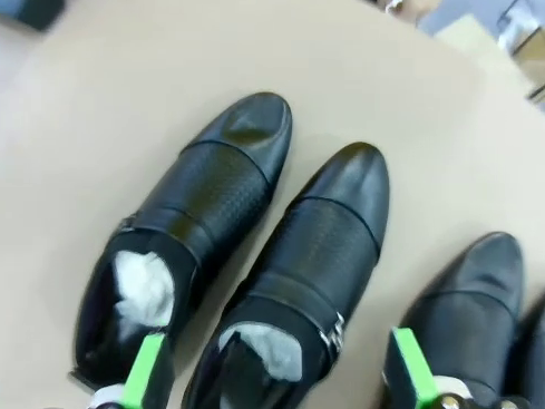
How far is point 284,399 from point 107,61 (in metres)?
0.349

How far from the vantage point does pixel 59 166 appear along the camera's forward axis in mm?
349

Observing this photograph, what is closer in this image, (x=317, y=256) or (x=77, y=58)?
(x=317, y=256)

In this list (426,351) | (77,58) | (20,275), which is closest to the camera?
(426,351)

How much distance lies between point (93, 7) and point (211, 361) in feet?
1.282

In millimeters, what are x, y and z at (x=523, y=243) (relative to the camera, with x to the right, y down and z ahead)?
(240, 34, 334)

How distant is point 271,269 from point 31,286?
0.236 metres

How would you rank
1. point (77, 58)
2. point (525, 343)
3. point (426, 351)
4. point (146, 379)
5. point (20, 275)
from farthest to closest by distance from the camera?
point (77, 58)
point (20, 275)
point (525, 343)
point (426, 351)
point (146, 379)

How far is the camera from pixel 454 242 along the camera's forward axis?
0.335 meters

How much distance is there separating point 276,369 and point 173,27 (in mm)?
334

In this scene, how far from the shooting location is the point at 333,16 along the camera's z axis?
383 mm

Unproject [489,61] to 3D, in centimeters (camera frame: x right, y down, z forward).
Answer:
(70.4, -47.4, 113.2)

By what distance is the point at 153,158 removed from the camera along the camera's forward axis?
350mm

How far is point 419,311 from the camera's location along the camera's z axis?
0.300m

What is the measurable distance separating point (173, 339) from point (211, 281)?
0.047m

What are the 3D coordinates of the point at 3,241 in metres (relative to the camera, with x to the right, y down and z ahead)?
(-0.263, 0.032, 0.335)

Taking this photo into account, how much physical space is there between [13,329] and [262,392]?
0.256 metres

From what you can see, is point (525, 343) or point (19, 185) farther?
point (19, 185)

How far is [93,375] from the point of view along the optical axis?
0.229 meters

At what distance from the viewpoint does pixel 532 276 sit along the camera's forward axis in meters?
0.327

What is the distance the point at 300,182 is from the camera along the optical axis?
0.346m

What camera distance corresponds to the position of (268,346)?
233 millimetres

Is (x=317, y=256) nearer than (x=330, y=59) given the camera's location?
Yes
